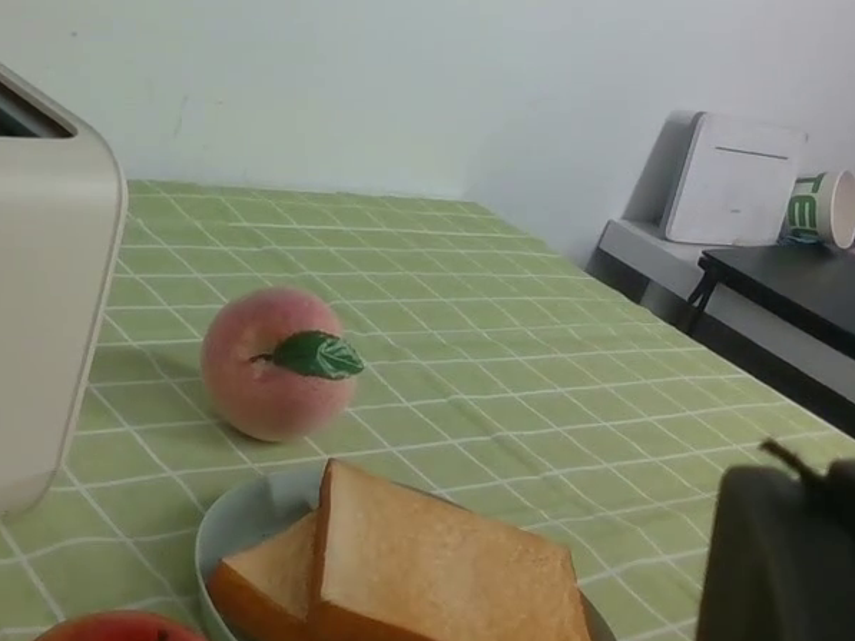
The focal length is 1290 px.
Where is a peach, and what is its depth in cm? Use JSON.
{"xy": [279, 361], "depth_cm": 62.5}
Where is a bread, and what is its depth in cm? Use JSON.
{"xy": [446, 597], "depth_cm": 51.0}
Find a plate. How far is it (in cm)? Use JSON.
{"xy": [261, 504], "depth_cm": 57.4}
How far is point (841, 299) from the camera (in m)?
1.367
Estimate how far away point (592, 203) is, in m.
1.391
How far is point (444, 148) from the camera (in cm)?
118.1
